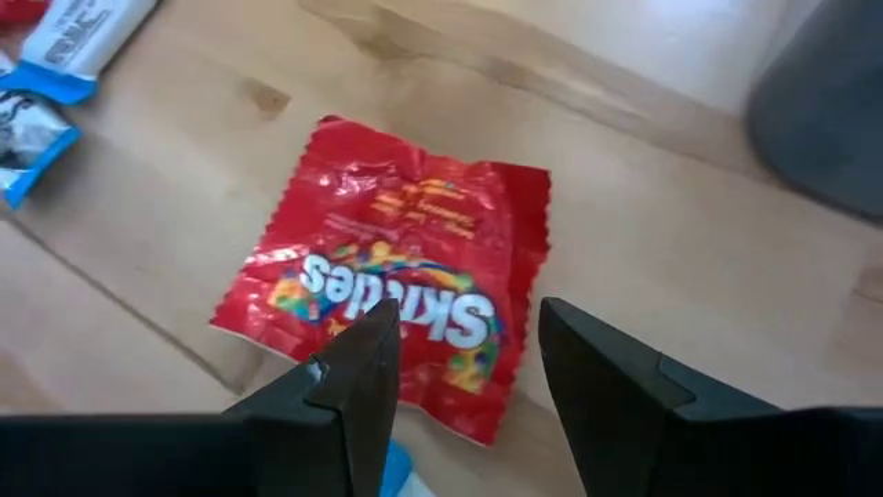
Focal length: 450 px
Quick one: in the hand's frame, is the red packet at <406, 225> up or down from the tool line, and how far?
Up 16 millimeters.
Give the along-axis distance from the fingertip plane to the red packet at <406, 225>.
27 millimeters.
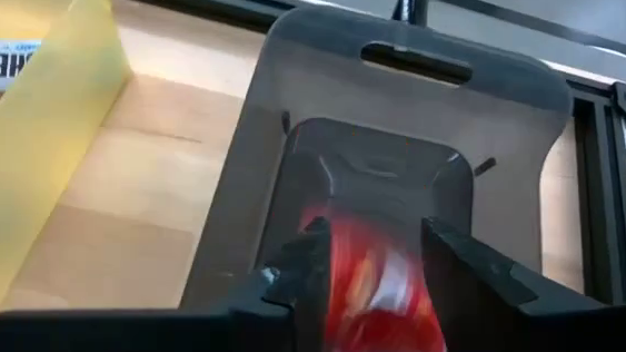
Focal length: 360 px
Quick one: in the hand's frame, is the smooth translucent yellow plastic tray at <55, 104> up or down from the tool line, and how far?
Up 28 millimeters.
Give the along-axis distance from the fingertip plane to the smooth translucent yellow plastic tray at <55, 104>.
68 millimeters.
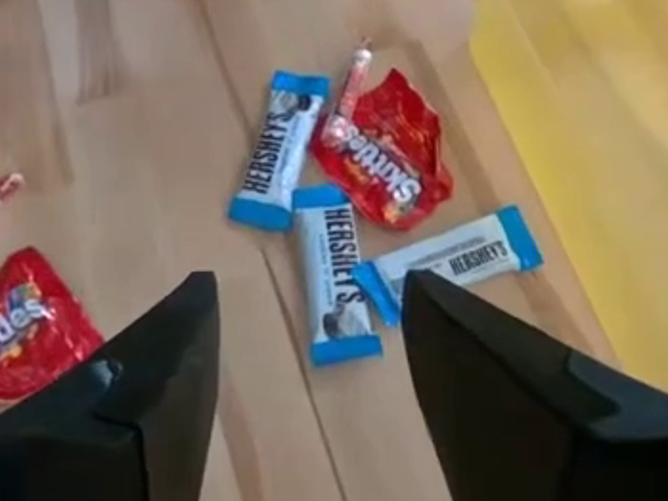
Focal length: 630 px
Give the along-axis distance from the fingertip plane to the red packet at <376, 152>.
234 millimeters.
